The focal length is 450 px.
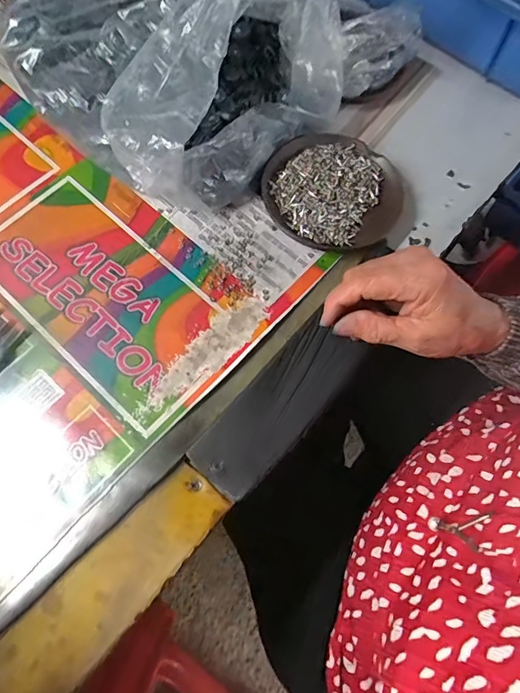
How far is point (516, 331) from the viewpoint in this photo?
314 millimetres

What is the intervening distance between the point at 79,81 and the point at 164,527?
1.218 feet

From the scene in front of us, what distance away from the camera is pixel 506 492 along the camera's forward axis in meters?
0.285

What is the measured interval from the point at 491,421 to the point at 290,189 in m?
0.266

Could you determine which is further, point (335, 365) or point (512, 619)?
point (335, 365)

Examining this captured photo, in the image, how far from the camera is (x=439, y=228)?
1.270 ft

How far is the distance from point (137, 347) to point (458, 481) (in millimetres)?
261

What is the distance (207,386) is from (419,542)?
18.9 cm

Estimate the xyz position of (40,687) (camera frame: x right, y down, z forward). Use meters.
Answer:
(-0.129, 0.200, 0.263)

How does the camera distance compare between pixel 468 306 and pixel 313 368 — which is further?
pixel 313 368

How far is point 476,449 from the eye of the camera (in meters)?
0.350

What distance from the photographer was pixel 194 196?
1.175 feet

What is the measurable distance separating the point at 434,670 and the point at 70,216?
404 millimetres

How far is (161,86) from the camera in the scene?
371mm

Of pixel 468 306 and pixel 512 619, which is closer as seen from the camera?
pixel 512 619

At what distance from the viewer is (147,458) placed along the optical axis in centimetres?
30.7

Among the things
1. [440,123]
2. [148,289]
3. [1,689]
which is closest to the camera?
[1,689]

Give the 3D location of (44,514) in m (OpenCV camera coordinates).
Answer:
(-0.141, 0.110, 0.294)

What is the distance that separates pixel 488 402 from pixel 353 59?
0.339 metres

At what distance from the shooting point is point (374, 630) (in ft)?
1.041

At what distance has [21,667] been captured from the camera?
10.50 inches

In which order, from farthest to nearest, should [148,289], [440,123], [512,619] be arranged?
[440,123], [148,289], [512,619]

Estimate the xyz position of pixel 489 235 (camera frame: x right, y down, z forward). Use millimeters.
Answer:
(263, -127, 514)
